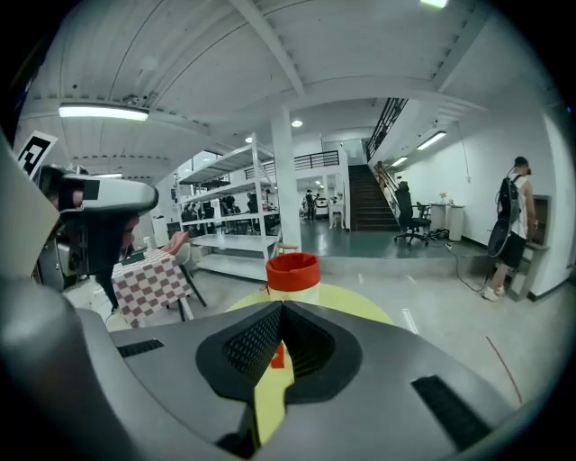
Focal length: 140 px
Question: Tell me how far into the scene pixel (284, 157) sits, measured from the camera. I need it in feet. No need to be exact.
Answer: About 6 feet.

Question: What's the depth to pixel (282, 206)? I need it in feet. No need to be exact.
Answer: About 6 feet.

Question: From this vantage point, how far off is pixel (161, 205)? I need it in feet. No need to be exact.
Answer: About 12 feet.

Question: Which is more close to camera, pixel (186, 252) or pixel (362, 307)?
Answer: Pixel (362, 307).

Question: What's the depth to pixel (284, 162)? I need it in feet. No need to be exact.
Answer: About 6 feet.

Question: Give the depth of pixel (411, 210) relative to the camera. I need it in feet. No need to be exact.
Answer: About 7 feet.

